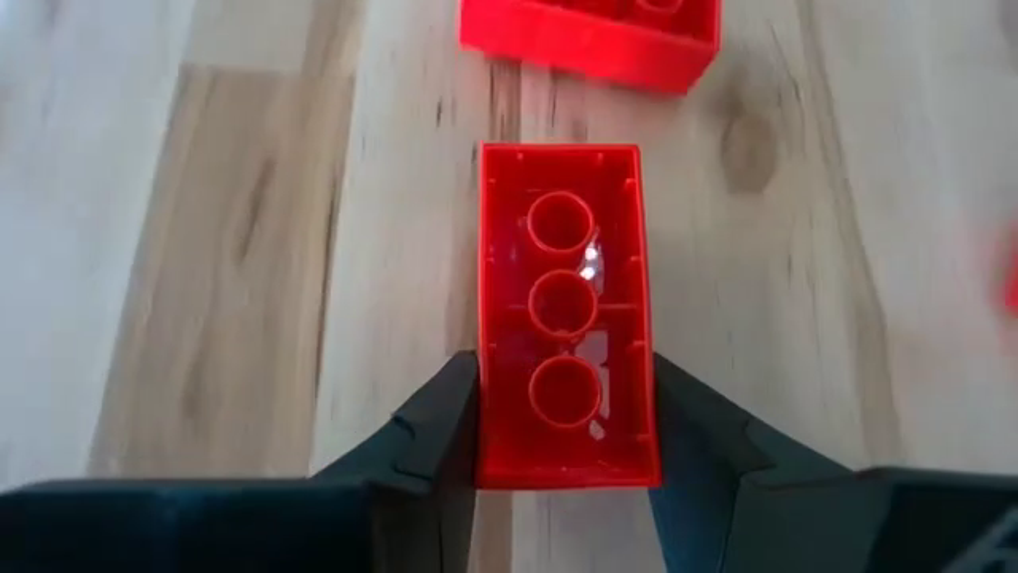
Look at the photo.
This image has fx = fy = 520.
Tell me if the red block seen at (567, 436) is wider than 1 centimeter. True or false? true
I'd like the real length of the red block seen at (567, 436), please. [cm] 6.1
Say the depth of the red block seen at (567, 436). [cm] 8.8
